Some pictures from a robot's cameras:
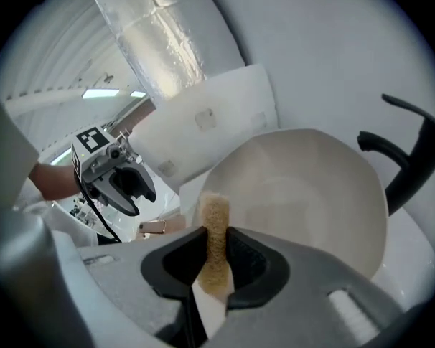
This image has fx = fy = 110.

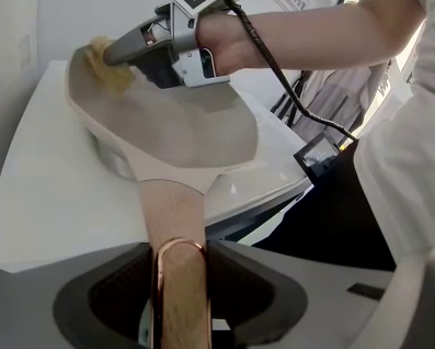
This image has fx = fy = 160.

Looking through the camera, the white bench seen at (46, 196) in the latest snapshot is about 9 centimeters away.
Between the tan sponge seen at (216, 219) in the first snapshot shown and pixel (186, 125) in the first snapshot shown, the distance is 30 centimeters.
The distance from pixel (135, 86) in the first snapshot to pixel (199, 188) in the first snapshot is 493 centimeters.
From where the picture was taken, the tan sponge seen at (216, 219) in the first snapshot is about 10 centimeters away.
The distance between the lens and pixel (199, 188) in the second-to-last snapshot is 33 centimeters.
